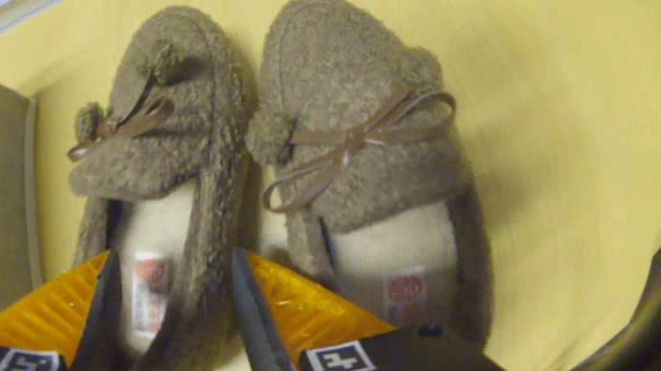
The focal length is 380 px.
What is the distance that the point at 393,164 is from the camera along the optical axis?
0.140 meters

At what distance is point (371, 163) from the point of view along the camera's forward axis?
143 mm

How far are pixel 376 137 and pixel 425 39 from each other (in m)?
0.132

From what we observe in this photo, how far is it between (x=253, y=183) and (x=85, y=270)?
109 mm

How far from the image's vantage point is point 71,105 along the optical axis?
0.235 meters

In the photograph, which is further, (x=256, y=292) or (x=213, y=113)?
(x=213, y=113)

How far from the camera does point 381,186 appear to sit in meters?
0.140

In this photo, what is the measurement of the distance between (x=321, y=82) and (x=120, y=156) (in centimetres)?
9.5

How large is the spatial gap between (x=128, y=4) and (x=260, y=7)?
12.5 centimetres

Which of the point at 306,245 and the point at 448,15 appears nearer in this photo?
the point at 306,245

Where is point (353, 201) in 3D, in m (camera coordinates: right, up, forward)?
(0.009, -0.007, 0.143)

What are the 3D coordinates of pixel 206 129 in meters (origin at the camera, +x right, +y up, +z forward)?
(-0.054, 0.028, 0.156)

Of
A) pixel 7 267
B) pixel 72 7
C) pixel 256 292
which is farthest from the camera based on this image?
pixel 72 7

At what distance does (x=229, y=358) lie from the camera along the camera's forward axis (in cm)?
19.6

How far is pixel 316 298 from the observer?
11.8 centimetres

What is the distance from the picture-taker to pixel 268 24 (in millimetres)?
240

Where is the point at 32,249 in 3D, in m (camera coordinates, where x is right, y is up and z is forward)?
(-0.200, -0.065, 0.203)

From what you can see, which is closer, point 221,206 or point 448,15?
point 221,206

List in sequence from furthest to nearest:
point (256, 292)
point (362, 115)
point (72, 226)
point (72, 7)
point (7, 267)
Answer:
point (72, 7), point (72, 226), point (7, 267), point (362, 115), point (256, 292)

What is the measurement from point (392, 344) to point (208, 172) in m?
0.108

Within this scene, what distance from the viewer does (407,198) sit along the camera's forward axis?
13.8cm

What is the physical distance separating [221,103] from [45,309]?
0.403 ft

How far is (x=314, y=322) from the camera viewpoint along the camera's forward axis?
104mm
